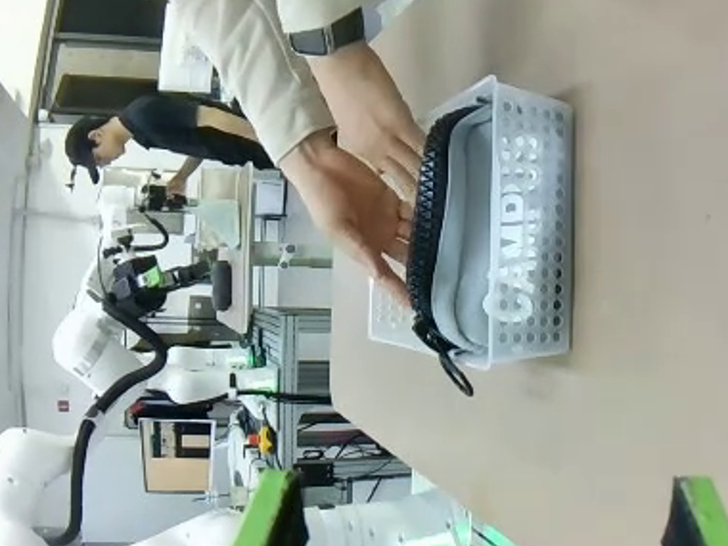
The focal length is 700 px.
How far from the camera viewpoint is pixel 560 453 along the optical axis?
0.59 meters

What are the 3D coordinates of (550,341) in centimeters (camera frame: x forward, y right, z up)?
(52.0, 14.2, -5.3)

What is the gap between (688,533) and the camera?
0.11 meters

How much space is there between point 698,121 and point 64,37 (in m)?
5.47

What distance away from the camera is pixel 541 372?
24.92 inches

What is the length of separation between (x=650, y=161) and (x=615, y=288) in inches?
4.06

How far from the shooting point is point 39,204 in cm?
541.4

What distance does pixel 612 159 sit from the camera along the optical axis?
491 millimetres

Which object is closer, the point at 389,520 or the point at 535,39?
the point at 535,39

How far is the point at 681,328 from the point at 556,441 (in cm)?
22.2

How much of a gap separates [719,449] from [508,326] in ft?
0.57

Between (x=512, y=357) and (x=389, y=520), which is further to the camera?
(x=389, y=520)

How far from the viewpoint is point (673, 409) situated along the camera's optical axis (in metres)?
0.43

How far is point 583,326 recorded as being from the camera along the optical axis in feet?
1.78

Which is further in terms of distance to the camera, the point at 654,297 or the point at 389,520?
the point at 389,520

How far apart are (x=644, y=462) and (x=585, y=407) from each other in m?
0.09

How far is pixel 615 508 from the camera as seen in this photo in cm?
49.9

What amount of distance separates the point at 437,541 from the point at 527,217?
0.58 m

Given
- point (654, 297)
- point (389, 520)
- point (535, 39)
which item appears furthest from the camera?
point (389, 520)

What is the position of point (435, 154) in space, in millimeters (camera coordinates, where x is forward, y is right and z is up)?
(519, 53, 90)

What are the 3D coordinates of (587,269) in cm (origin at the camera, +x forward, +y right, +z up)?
(53.6, 17.7, 0.3)

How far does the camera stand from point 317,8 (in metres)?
0.53

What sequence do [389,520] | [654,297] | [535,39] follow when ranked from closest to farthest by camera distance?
1. [654,297]
2. [535,39]
3. [389,520]
